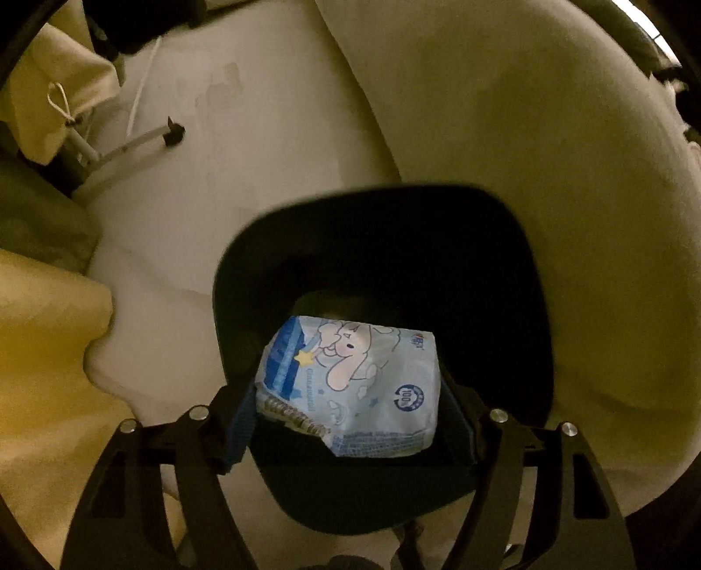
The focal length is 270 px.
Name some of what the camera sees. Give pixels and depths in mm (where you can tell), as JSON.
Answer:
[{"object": "black bin", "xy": [381, 246]}, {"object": "tissue packet", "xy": [355, 386], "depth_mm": 95}]

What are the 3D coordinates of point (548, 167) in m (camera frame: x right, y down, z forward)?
(0.150, -0.092, 0.145)

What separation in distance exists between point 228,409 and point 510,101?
27.5 cm

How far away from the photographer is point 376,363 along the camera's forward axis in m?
0.104

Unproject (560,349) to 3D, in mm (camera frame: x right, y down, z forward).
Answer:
(172, 49, 165)

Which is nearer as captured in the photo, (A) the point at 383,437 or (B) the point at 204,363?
(A) the point at 383,437

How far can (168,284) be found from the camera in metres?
0.384

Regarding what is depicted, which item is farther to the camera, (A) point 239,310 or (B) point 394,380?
(A) point 239,310

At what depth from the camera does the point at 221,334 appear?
0.445 ft

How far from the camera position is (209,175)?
417mm

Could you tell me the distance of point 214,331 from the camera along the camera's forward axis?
1.269 feet

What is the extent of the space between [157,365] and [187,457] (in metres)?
0.430

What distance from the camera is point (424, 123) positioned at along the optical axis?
0.899 ft

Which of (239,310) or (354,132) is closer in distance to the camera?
(239,310)

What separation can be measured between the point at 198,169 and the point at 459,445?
544 mm

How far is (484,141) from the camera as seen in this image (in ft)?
0.651

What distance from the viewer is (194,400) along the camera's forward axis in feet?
1.204

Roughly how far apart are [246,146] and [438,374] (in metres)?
0.509
